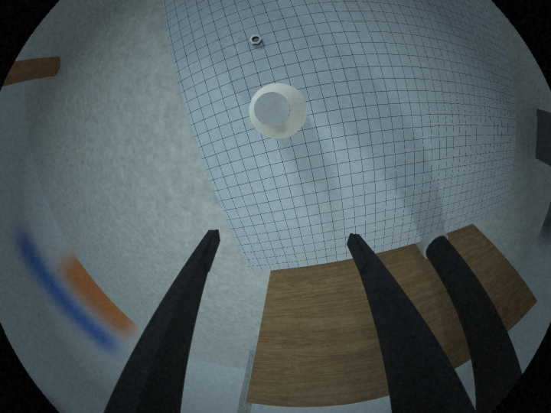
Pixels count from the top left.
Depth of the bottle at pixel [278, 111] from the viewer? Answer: 14.1 cm
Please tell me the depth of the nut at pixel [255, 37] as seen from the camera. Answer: 22.2 cm
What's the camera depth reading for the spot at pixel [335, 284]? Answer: 54.3 cm
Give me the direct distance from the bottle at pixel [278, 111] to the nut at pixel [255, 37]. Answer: 22.8 cm
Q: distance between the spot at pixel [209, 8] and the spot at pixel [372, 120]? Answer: 38.7 cm
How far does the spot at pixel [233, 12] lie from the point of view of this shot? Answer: 20.0 cm
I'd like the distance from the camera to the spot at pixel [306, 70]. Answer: 25.1 cm
